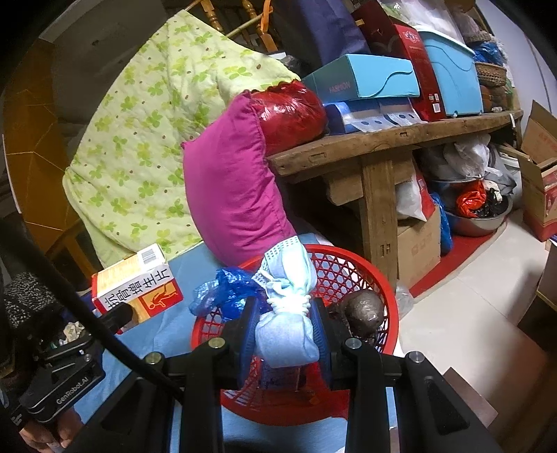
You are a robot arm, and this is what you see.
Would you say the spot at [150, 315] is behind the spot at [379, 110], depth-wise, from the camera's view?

nope

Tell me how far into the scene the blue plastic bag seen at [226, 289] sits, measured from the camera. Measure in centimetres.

The distance from the camera to the blue plastic bag seen at [226, 289] is 25.4 centimetres.

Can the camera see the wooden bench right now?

yep

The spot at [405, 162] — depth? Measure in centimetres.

The camera sees the spot at [405, 162] at a depth of 46.6 centimetres.

